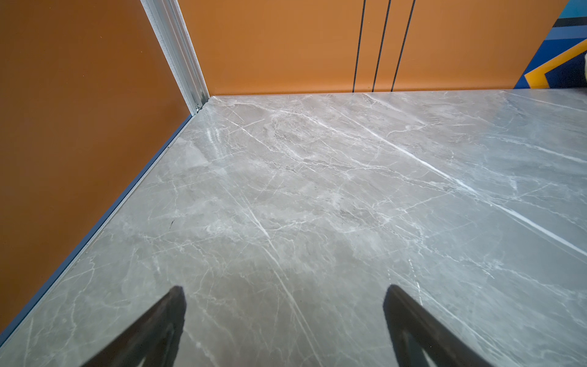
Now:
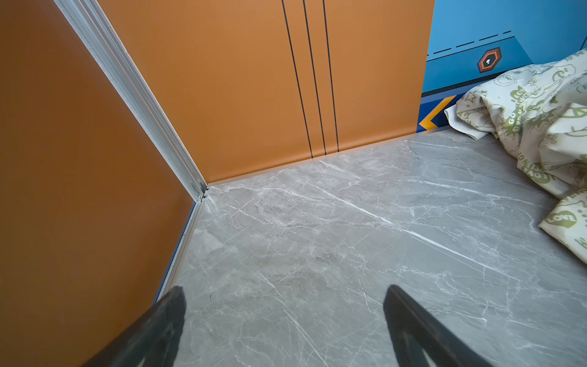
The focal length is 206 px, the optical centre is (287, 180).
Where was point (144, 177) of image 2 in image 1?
[119, 44]
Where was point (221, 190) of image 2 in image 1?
[224, 102]
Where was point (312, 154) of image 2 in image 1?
[354, 88]
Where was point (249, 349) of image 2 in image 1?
[206, 316]
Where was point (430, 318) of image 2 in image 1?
on the gripper
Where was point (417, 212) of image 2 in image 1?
[522, 186]
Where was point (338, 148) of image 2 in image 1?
[394, 87]
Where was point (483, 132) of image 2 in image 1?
out of view
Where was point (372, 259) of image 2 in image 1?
[436, 235]
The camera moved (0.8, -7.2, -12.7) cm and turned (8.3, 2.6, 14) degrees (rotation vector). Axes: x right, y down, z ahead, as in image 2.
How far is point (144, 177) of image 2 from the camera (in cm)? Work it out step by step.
Match in image 1: (119, 44)
Lens distortion: small, but non-square pixels can throw off triangulation
Estimated depth ≈ 43.9 cm
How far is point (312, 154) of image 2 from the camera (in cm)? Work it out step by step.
Match in image 1: (354, 88)
Lens distortion: small, but non-square pixels can throw off triangulation
Estimated depth ≈ 56.9 cm
